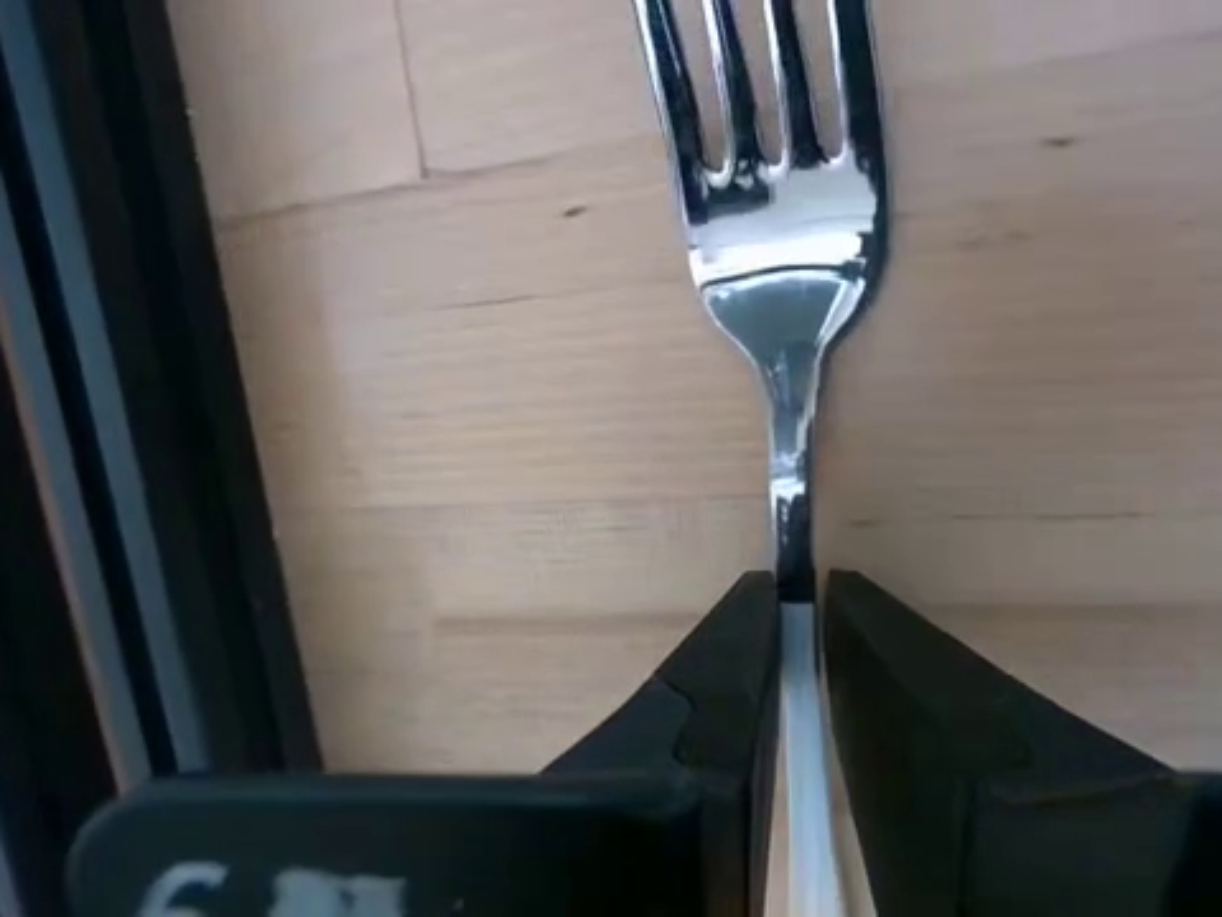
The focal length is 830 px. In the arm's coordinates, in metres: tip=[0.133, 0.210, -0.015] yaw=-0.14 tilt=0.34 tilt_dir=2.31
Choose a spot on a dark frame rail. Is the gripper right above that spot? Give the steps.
Dark frame rail: pixel (47, 383)
Where the gripper would land: (791, 610)
Gap right in the picture ~ -0.105 m
Gap up in the picture ~ 0.031 m
Picture right, in the arm's axes = (cos(yaw), sin(yaw)) = (cos(-0.14), sin(-0.14)) = (0.990, -0.140)
Picture up, in the arm's axes = (-sin(yaw), cos(yaw)) = (0.140, 0.990)
Move = gap right * picture right + gap up * picture up = -0.105 * (0.990, -0.140) + 0.031 * (0.140, 0.990) = (-0.100, 0.045) m
Goal = tip + move = (0.133, 0.210) + (-0.100, 0.045) = (0.033, 0.255) m
Distance to move = sqrt((-0.100)**2 + 0.045**2) = 0.110 m
Lined up (within 0.02 m)? 0.110 >= 0.02, so no
